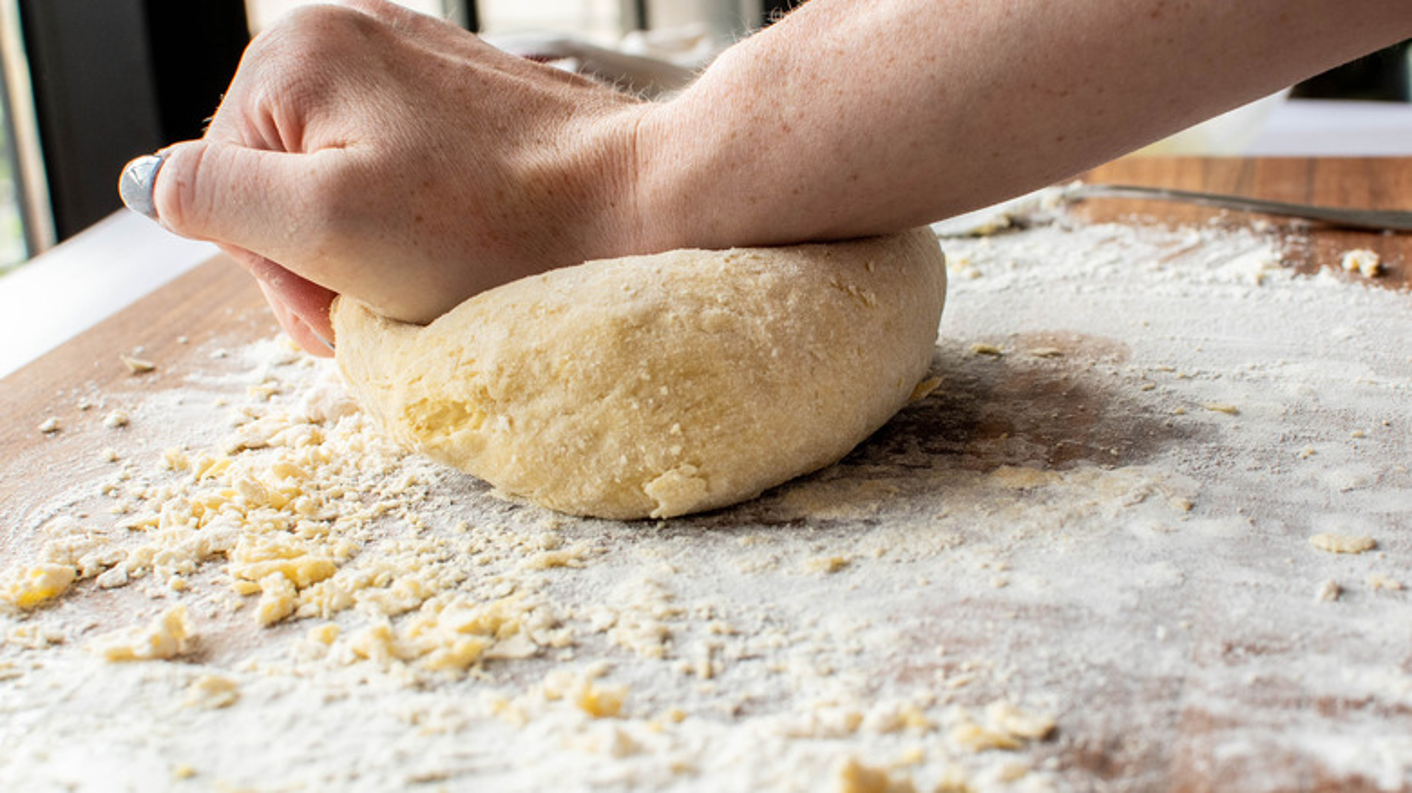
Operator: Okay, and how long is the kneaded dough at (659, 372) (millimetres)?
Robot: Approximately 180 mm.
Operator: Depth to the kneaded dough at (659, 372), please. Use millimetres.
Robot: Approximately 537 mm.
